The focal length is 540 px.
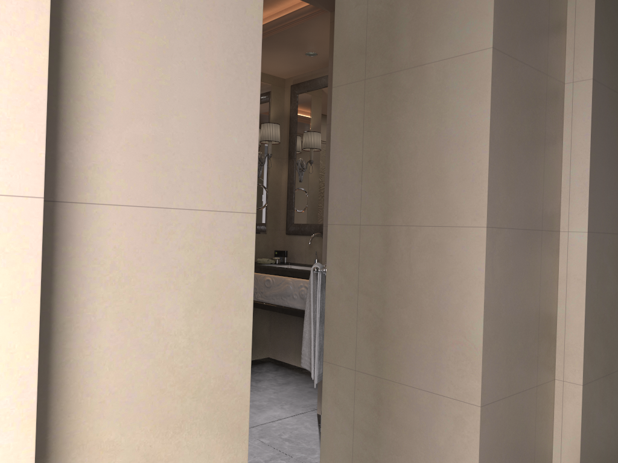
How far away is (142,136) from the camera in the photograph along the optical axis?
3.36ft

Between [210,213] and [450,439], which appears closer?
[210,213]

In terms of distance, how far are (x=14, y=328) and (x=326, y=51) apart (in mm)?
3637

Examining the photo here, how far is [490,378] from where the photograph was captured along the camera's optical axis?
192cm

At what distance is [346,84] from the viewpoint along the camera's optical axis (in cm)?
241

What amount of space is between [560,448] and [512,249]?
0.93m

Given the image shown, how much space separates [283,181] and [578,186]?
9.53 ft

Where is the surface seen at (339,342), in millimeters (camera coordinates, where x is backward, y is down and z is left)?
(-2400, 497, -137)

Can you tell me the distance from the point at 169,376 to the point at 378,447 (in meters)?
1.41

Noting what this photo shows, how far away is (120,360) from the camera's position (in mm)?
1003

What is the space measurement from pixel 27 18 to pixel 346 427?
2047mm

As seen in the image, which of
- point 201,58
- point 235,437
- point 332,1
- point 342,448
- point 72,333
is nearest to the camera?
point 72,333

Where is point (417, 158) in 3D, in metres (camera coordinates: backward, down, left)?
(-2.11, -0.29, -0.43)

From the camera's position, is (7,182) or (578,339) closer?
(7,182)

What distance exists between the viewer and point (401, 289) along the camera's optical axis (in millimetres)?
2151

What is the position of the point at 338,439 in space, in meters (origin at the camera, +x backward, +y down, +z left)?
(-2.39, 0.93, -0.13)

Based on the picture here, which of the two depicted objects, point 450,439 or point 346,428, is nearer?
point 450,439

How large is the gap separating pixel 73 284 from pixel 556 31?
2137 millimetres

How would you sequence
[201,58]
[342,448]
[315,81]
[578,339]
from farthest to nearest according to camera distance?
[315,81], [342,448], [578,339], [201,58]

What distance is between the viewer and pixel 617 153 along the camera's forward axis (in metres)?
2.42

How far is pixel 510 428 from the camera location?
2.03 metres

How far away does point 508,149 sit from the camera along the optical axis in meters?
1.97

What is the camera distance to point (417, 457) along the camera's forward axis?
207 cm
